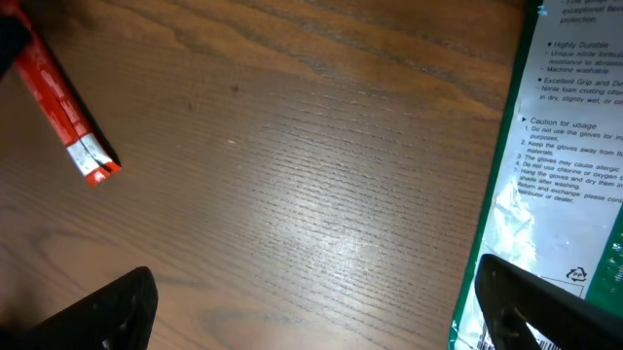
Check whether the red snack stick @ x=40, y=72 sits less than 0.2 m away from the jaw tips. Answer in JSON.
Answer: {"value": false}
